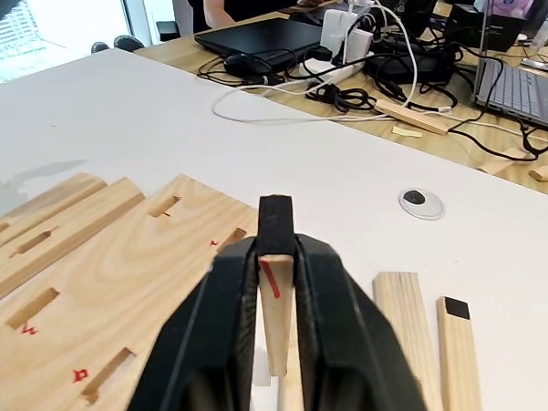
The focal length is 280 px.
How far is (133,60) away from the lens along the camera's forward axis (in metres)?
0.632

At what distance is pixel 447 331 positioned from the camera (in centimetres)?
23.1

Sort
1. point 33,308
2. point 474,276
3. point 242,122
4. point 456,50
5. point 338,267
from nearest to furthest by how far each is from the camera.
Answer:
point 338,267, point 33,308, point 474,276, point 242,122, point 456,50

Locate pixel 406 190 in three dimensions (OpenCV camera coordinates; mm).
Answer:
(179, -19, 375)

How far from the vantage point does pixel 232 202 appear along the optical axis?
0.305m

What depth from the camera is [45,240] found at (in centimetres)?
26.1

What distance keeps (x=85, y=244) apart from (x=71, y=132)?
253 millimetres

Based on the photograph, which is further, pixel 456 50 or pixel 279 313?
pixel 456 50

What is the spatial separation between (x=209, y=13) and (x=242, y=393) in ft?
4.523

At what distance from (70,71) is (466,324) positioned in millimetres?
766

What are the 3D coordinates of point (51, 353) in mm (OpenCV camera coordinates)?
(-158, 105, 190)

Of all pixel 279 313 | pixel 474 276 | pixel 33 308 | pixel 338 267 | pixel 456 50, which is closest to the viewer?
pixel 338 267

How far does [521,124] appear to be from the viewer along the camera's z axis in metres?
0.503

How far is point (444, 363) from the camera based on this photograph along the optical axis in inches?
8.43

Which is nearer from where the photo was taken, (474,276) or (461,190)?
(474,276)

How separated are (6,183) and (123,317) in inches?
10.63

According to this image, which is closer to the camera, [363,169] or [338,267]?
[338,267]

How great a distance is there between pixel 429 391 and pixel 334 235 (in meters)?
0.165

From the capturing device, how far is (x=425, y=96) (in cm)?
61.4

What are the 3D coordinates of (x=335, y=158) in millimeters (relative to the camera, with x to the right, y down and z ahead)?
(91, -70, 419)

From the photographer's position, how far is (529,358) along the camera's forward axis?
0.227 metres

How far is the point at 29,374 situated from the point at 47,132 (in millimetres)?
368

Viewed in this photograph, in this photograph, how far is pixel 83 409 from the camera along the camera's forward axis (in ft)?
0.551
